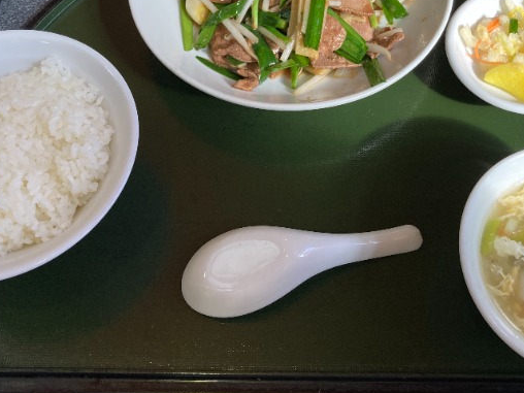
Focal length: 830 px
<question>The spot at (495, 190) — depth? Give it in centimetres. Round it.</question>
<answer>It's 45 centimetres away.</answer>
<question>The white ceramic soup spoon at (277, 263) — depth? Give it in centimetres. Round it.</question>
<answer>It's 45 centimetres away.</answer>
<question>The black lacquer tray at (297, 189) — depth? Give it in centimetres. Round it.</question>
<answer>It's 49 centimetres away.</answer>
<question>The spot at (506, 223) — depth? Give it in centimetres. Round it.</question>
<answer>It's 45 centimetres away.</answer>
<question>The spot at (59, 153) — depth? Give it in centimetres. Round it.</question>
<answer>It's 47 centimetres away.</answer>
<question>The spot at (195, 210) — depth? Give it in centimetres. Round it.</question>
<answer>It's 49 centimetres away.</answer>
